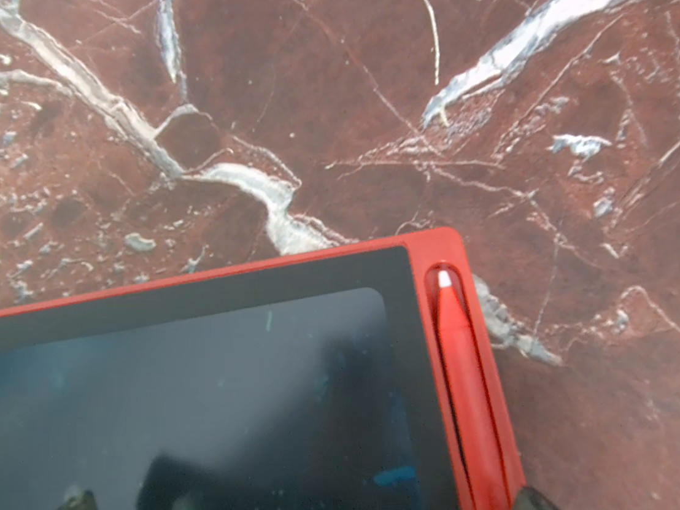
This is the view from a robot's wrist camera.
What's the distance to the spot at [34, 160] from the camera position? 131 millimetres
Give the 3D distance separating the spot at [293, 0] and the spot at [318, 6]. 9 millimetres
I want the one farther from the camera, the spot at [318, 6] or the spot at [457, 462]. The spot at [318, 6]
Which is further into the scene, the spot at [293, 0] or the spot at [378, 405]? The spot at [293, 0]
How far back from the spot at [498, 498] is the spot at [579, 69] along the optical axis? 33 millimetres
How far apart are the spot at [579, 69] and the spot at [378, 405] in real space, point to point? 112 millimetres
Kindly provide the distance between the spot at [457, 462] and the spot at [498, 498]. 11 millimetres
